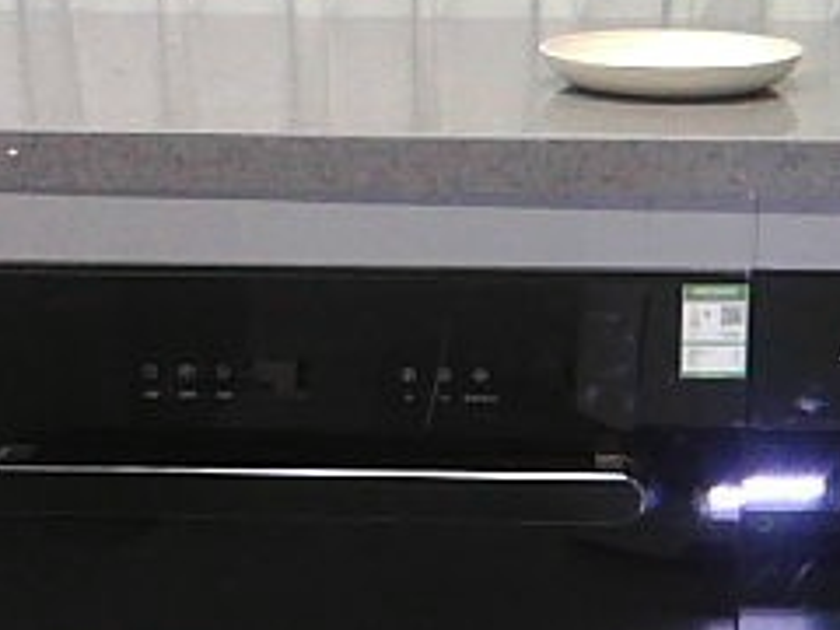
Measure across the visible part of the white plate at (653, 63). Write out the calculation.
True size: about 17.6 cm
Endpoints: (547, 63), (796, 63)
Size in pixels = 796 - 547 = 249 px
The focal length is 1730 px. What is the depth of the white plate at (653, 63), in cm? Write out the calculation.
Depth = focal length * true size / size in pixels = 1730 * 17.6 / 249 = 122.3 cm
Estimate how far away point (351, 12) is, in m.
1.703
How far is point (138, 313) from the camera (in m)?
1.151
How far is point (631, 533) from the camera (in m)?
1.189
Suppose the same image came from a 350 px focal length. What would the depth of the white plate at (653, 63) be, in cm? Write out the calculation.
Depth = focal length * true size / size in pixels = 350 * 17.6 / 249 = 24.7 cm
